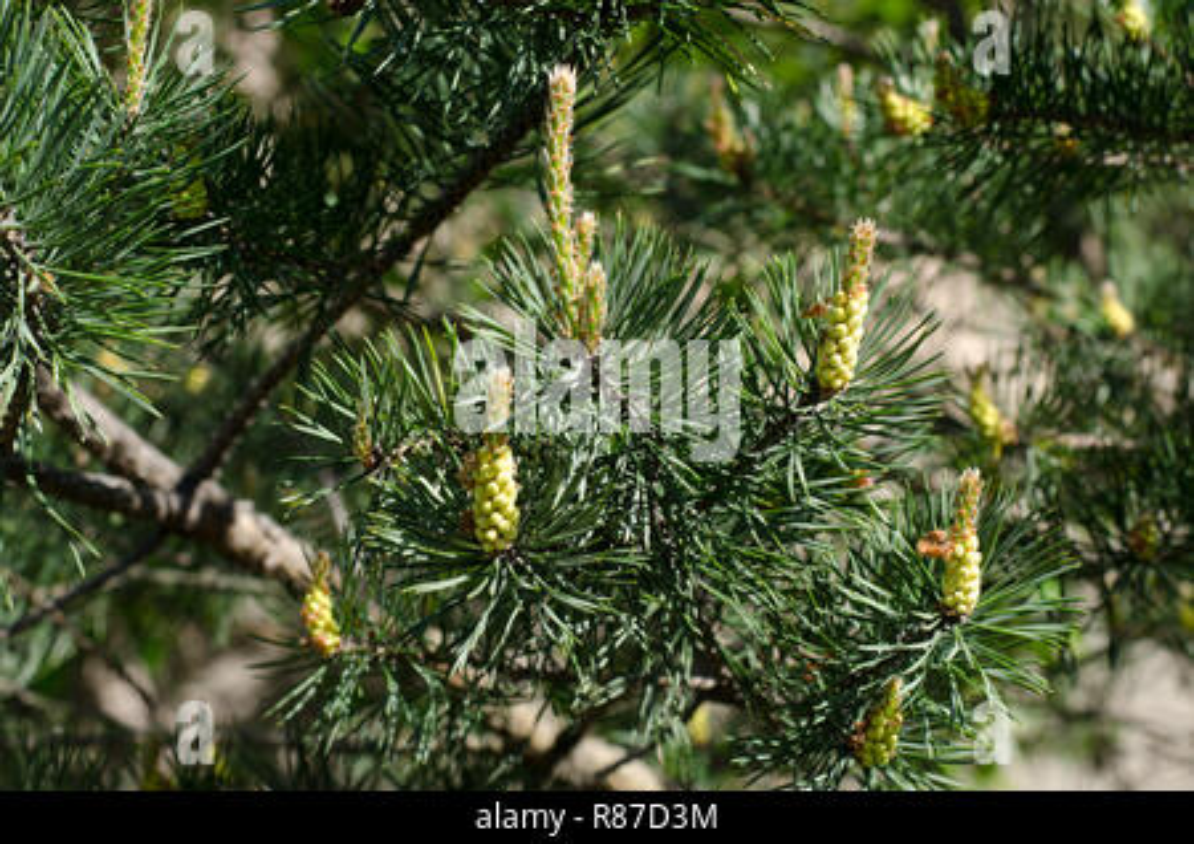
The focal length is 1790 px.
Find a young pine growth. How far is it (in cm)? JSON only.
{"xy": [563, 226], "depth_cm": 54.8}
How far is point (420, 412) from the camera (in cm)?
57.2
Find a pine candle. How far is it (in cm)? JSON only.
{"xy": [847, 314], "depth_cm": 54.8}
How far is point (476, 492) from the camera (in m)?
0.55
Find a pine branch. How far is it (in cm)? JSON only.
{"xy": [367, 282], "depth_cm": 67.9}
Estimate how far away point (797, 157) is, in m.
0.92
